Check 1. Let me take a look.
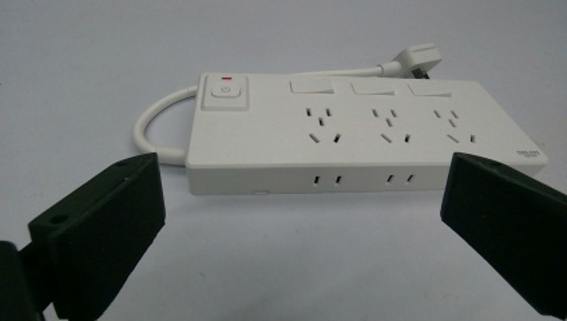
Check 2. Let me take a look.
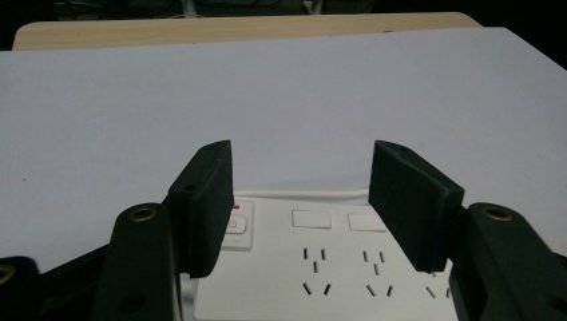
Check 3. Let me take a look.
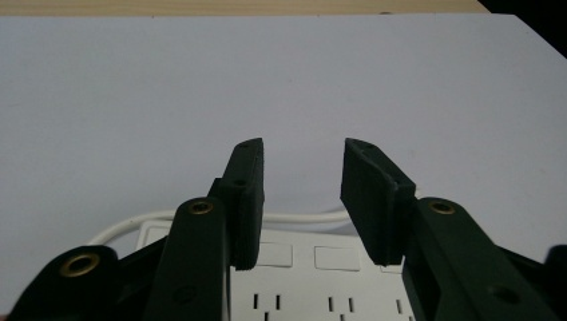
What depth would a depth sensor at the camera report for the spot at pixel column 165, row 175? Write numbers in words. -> Two hundred twenty millimetres.
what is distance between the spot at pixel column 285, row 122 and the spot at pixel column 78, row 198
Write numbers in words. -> One hundred seventy-three millimetres.
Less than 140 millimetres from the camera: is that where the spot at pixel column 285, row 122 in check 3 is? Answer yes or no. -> No.
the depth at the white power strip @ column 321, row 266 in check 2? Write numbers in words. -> One hundred ninety-nine millimetres.
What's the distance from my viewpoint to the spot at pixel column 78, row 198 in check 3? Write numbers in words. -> One hundred ninety-eight millimetres.
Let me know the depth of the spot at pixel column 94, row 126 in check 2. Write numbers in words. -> Two hundred seventy-four millimetres.
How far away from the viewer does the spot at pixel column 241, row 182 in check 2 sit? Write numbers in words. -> Two hundred sixty-one millimetres.
